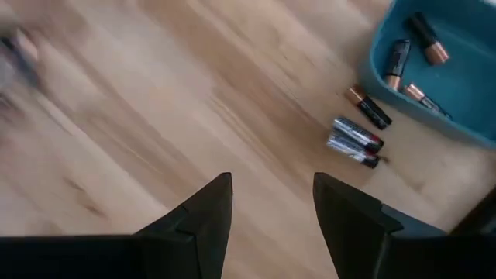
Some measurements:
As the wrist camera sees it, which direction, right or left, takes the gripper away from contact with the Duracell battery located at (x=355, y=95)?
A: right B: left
B
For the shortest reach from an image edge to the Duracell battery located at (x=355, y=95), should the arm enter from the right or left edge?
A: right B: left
A
